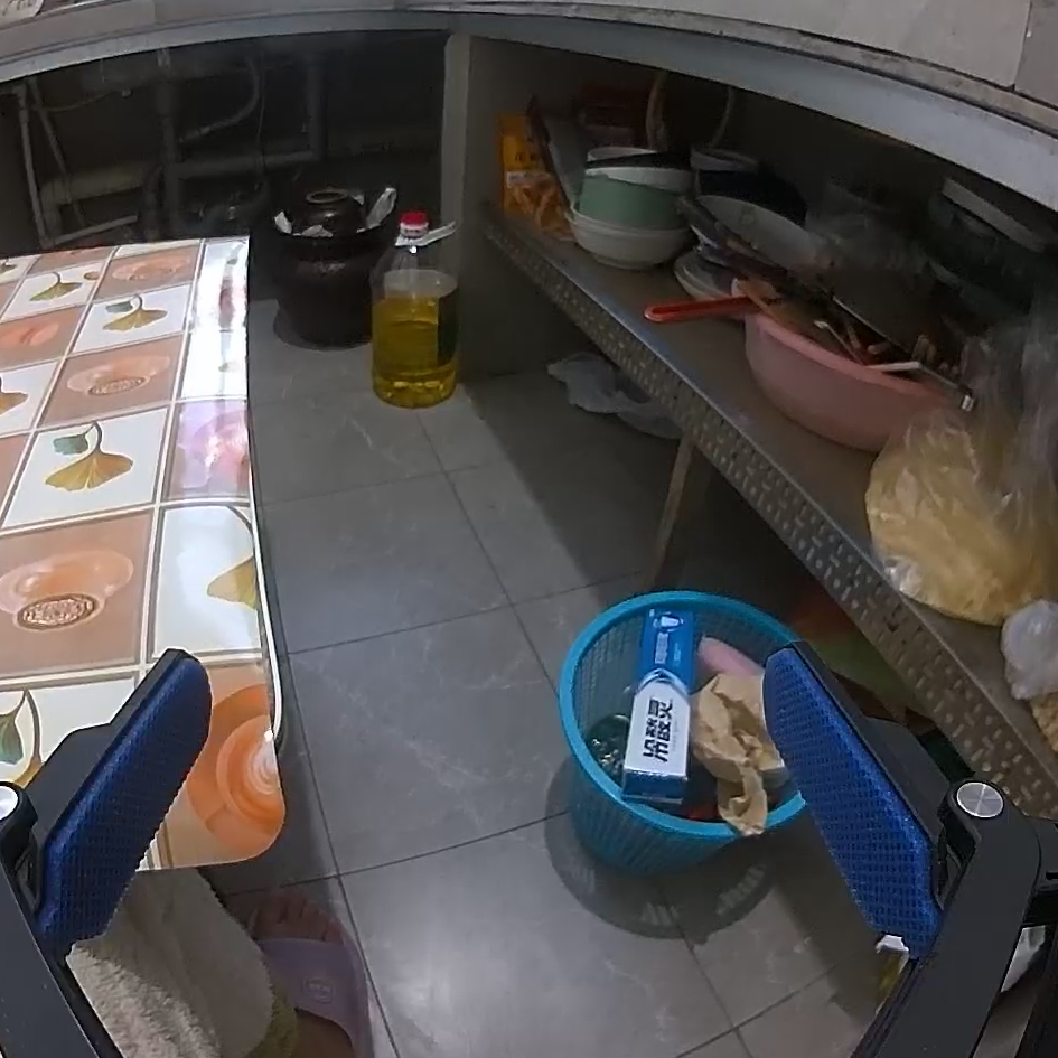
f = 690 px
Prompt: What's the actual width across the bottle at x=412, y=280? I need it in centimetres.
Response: 14.9 cm.

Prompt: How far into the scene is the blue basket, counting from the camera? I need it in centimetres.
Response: 46.3 cm.

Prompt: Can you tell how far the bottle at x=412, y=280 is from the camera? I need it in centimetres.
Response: 114.1 cm.

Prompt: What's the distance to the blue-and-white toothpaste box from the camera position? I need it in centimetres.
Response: 44.2 cm.

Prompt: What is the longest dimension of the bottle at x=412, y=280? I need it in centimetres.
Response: 34.6 cm.

